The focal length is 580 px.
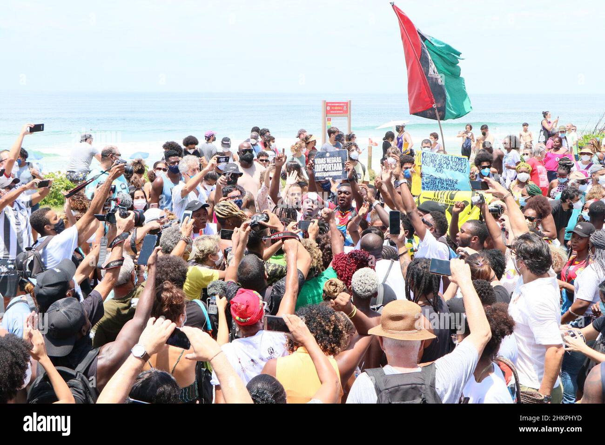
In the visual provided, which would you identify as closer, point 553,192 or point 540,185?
point 553,192

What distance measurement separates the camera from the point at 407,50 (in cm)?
1062

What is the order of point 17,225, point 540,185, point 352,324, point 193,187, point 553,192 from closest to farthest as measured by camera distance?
point 352,324 → point 17,225 → point 193,187 → point 553,192 → point 540,185

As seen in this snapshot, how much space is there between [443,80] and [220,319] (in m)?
8.24

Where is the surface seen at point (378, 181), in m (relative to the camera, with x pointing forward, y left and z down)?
(7.13, -0.93, -0.50)

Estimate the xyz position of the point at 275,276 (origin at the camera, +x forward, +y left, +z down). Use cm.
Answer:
(471, 22, 44)

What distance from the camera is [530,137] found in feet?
67.1

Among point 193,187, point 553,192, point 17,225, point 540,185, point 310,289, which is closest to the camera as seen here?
point 310,289

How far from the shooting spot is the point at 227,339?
12.3ft

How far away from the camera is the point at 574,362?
428cm

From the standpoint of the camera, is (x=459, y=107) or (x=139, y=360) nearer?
(x=139, y=360)

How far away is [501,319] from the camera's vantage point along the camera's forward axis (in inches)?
130

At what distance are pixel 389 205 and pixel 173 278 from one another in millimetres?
3920

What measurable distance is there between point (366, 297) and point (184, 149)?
8211 mm

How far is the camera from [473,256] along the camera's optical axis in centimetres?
458

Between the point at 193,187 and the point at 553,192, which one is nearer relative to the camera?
the point at 193,187

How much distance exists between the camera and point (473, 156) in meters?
22.8

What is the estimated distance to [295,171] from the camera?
7.66m

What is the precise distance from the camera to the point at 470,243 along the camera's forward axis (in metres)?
5.66

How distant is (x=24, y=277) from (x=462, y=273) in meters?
3.60

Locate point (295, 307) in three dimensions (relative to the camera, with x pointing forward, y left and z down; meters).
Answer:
(4.32, 0.05, 0.63)

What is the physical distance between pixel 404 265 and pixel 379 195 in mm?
3960

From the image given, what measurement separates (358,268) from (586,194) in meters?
4.53
